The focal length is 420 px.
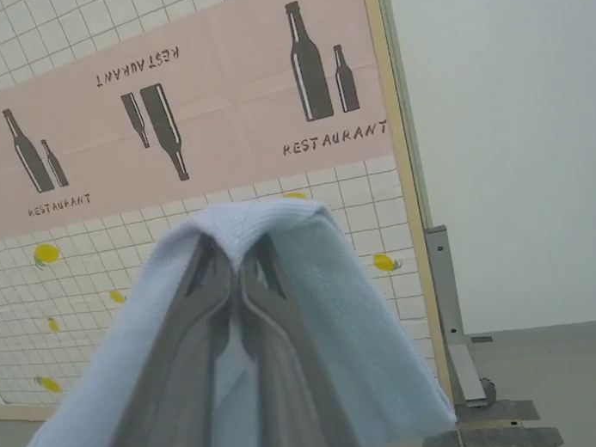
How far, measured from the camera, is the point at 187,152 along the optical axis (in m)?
0.759

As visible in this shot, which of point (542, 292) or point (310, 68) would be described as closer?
point (310, 68)

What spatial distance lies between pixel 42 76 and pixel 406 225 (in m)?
0.721

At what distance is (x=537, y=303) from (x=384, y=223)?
0.475 metres

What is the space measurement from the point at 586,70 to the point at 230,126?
0.626 m

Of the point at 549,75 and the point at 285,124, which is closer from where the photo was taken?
the point at 285,124

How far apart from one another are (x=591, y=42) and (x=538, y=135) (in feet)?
0.565

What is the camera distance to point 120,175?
0.796 meters

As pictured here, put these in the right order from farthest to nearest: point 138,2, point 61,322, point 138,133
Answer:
1. point 61,322
2. point 138,133
3. point 138,2

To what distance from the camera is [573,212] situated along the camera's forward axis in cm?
92.5

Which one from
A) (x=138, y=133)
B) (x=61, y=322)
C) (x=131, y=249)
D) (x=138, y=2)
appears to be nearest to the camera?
(x=138, y=2)

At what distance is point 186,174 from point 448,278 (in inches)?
23.69

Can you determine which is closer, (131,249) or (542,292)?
(131,249)

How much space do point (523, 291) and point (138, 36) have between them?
945 millimetres

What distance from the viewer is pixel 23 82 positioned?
2.374 ft

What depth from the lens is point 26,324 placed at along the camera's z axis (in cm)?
103.0

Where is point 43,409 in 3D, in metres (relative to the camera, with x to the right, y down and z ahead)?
(-0.760, 0.568, 1.198)

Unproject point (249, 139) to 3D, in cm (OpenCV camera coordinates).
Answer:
(-8.3, -14.8, 73.6)

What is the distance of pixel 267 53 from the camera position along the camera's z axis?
66.9 centimetres

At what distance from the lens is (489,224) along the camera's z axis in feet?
3.129

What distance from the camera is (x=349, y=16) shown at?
0.636 m

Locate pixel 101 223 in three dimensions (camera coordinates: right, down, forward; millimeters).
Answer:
(-416, 1, 852)

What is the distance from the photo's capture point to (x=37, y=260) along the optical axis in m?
0.922
